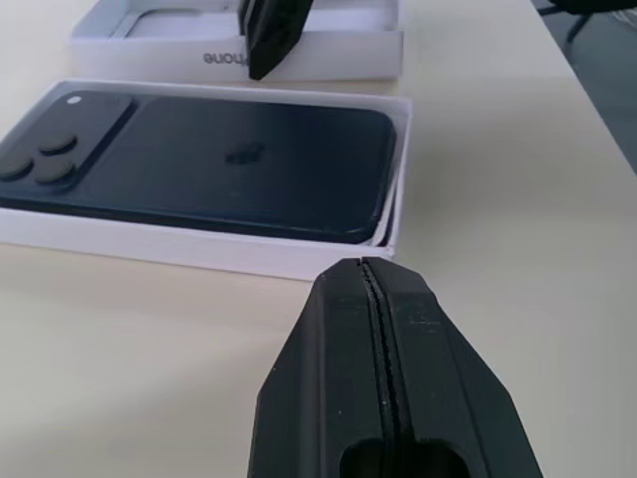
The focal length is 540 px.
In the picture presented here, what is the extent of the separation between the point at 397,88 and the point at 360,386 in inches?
8.83

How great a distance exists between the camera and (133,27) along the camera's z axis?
12.48 inches

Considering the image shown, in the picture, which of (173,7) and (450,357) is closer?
(450,357)

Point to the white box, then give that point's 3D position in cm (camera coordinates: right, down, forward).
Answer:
(169, 242), at (-5.1, 0.1, 18.2)

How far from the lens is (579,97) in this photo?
10.07 inches

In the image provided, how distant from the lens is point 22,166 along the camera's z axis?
196 mm

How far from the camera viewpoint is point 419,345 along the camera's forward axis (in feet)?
0.22

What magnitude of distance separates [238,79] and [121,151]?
0.09 metres

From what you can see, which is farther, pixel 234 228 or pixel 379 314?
pixel 234 228

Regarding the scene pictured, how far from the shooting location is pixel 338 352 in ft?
0.22

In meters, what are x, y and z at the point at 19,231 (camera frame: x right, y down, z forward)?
(-0.111, -0.003, 0.196)

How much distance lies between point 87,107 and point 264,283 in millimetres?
112

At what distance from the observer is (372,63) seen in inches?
10.34

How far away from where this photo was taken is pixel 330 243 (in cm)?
17.2

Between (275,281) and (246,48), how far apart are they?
12.7cm

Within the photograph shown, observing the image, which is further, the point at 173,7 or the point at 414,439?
the point at 173,7

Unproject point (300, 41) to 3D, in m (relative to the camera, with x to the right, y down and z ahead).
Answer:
(-0.009, -0.095, 0.255)

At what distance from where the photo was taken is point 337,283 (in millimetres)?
81
